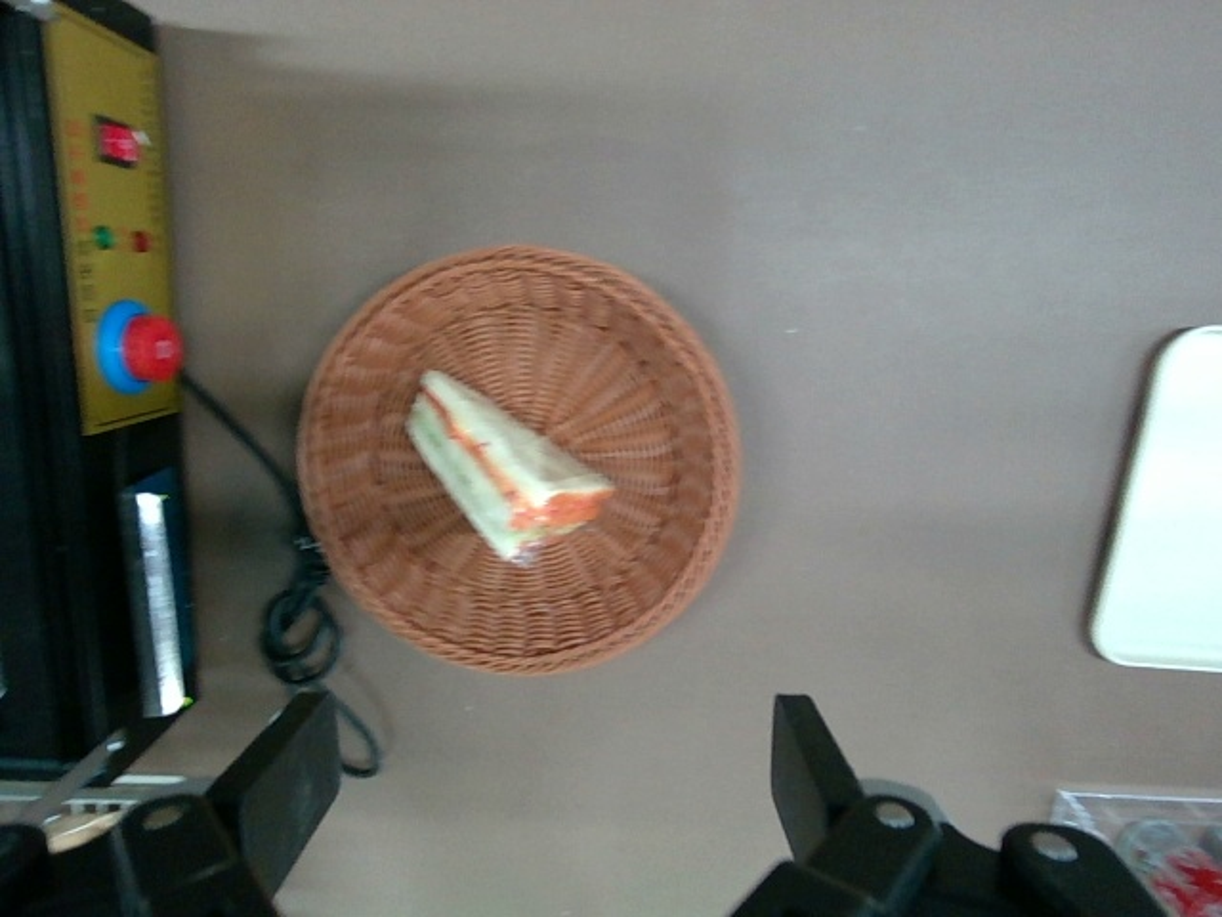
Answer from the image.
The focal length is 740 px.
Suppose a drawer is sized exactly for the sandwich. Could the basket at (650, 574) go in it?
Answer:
No
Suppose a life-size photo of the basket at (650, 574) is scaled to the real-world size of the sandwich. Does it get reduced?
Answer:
Yes
